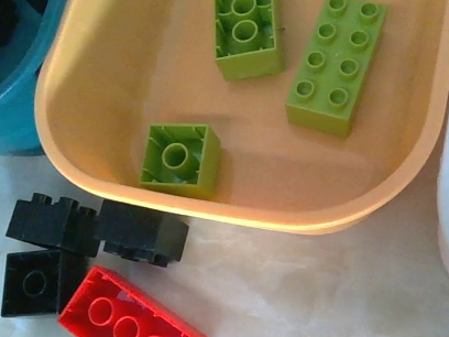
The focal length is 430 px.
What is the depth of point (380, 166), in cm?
20.8
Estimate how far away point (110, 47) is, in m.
0.213
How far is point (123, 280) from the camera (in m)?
0.212
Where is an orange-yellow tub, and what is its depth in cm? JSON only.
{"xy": [120, 63], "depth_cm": 22.1}
